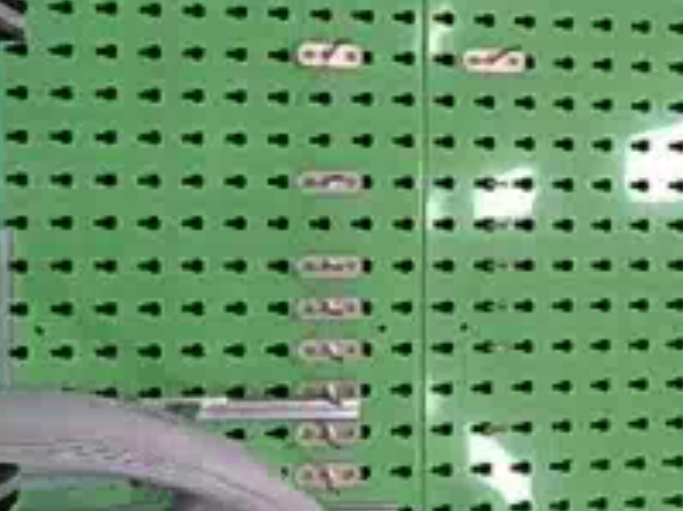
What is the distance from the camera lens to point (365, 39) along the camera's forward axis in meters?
0.882

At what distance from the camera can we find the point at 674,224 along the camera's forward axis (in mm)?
927

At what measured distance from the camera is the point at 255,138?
2.863 feet

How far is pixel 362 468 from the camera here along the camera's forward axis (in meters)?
0.895

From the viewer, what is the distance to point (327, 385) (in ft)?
2.906

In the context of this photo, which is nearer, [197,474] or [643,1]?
[197,474]

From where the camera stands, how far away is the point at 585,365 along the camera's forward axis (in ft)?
3.004

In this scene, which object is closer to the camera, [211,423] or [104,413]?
[104,413]

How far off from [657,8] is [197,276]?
0.654m

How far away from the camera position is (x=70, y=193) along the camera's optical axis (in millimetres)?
854

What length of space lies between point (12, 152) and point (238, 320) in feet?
1.059

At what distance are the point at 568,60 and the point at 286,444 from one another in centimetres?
58.0

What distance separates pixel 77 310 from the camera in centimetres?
85.9

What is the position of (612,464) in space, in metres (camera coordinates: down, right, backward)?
(0.262, 0.339, -0.921)

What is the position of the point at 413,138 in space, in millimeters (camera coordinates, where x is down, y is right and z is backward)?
(-140, 87, -890)

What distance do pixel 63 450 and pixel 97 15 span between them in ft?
2.506

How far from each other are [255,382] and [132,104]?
0.355 m

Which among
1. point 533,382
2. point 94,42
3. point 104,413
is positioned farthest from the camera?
point 533,382

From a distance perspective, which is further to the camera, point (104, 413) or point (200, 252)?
point (200, 252)

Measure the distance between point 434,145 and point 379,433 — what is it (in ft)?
1.160

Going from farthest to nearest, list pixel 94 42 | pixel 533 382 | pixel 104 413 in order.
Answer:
1. pixel 533 382
2. pixel 94 42
3. pixel 104 413

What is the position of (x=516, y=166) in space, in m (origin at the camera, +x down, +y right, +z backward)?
(-0.109, 0.214, -0.902)

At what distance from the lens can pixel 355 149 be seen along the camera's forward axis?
88.4cm
